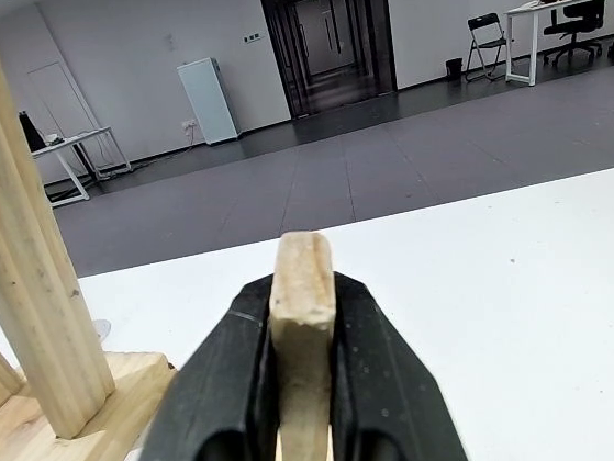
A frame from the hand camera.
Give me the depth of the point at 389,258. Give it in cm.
Roughly 31.2 centimetres.
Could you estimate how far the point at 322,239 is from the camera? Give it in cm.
Roughly 8.7 centimetres.
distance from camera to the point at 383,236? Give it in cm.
Roughly 35.3 centimetres.
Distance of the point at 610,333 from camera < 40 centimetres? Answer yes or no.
Yes.
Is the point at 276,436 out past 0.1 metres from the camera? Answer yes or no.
No.
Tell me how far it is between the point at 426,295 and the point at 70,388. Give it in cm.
Roughly 23.9 centimetres.
